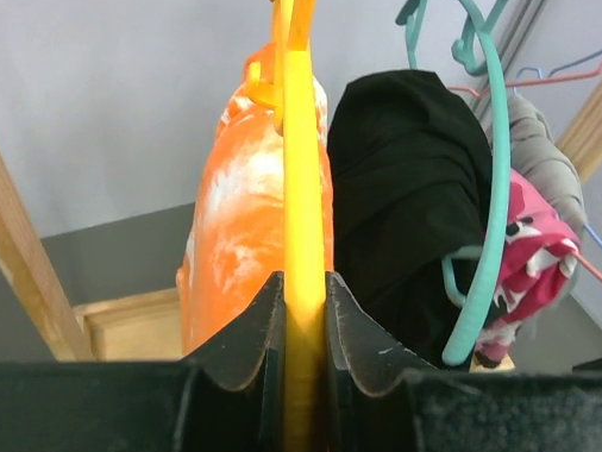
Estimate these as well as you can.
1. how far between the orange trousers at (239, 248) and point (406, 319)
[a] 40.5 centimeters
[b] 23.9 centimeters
b
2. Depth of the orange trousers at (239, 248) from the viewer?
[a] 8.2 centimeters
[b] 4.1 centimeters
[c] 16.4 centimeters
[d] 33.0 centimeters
c
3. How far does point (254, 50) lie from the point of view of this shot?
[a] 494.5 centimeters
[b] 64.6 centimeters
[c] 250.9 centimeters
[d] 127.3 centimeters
b
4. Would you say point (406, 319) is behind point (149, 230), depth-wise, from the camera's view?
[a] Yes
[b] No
b
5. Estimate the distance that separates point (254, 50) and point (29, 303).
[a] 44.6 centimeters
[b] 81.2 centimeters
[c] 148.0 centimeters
a
